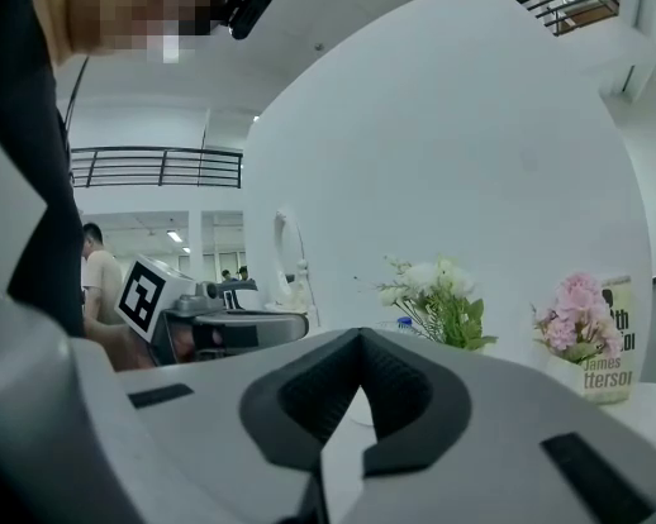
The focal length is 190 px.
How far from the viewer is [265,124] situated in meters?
2.055

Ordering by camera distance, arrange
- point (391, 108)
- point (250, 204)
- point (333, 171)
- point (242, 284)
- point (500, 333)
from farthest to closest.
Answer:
point (250, 204) > point (242, 284) > point (333, 171) > point (391, 108) > point (500, 333)

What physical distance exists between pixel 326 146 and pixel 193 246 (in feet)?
10.652

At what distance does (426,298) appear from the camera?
0.253m

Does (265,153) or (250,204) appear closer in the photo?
(265,153)

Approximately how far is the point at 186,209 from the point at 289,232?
293.4cm

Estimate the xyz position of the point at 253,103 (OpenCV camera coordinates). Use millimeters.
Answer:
(-1973, -3751, 3634)

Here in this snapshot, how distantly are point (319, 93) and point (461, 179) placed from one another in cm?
113.1

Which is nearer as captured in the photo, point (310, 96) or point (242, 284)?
point (310, 96)

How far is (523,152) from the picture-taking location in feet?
0.839

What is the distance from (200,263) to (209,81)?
3986mm

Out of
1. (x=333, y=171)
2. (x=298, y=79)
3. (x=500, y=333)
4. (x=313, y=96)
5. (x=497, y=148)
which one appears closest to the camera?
(x=497, y=148)

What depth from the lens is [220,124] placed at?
12.612 ft

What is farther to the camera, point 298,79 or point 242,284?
point 242,284

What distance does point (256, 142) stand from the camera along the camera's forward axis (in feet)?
8.060

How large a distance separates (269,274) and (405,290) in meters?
1.881

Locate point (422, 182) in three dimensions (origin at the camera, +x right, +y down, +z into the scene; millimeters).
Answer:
(294, -247, 517)

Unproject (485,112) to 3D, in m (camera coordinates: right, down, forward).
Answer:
(0.406, -0.389, 0.299)

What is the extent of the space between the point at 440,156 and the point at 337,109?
703 millimetres

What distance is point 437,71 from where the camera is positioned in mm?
366

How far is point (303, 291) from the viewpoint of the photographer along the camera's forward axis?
50.01 inches

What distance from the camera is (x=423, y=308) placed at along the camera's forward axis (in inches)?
10.36

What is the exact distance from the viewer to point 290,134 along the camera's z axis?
1379 millimetres
